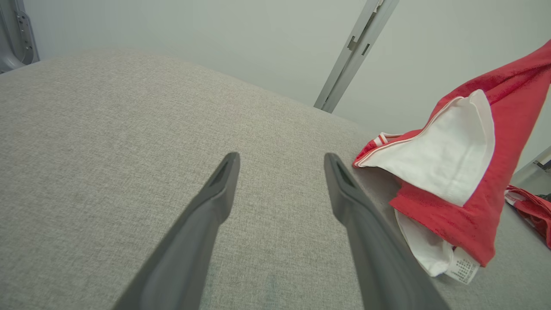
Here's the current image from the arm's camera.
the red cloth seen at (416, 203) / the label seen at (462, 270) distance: 7.3 cm
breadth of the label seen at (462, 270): 2.5 cm
